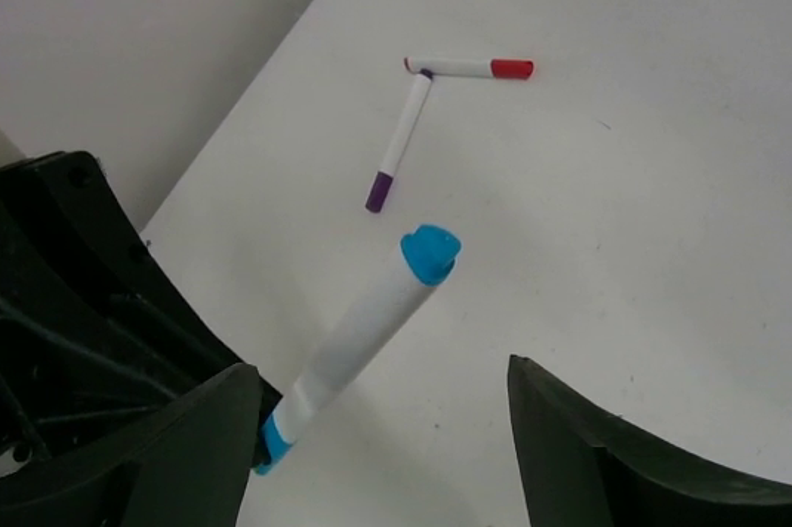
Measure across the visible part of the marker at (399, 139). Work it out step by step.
True size ~ 12.1 cm
Endpoints: (371, 210), (427, 71)
Size in the image = sqrt((427 - 371)**2 + (210 - 71)**2) = 150 px
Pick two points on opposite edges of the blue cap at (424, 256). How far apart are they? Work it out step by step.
True size ~ 1.1 cm
Endpoints: (411, 270), (449, 232)
Size in the image = sqrt((449 - 411)**2 + (270 - 232)**2) = 54 px
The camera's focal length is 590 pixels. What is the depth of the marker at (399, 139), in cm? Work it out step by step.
Depth = focal length * true size / size in the image = 590 * 12.1 / 150 = 47.6 cm
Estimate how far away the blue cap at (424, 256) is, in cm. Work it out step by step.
Depth = focal length * true size / size in the image = 590 * 1.1 / 54 = 12.0 cm
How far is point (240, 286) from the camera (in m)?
0.540
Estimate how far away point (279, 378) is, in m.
0.471
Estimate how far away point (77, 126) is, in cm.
63.1
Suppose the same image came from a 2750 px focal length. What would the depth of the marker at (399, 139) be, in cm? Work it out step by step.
Depth = focal length * true size / size in the image = 2750 * 12.1 / 150 = 221.8 cm
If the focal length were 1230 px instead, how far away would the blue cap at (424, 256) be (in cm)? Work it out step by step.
Depth = focal length * true size / size in the image = 1230 * 1.1 / 54 = 25.1 cm
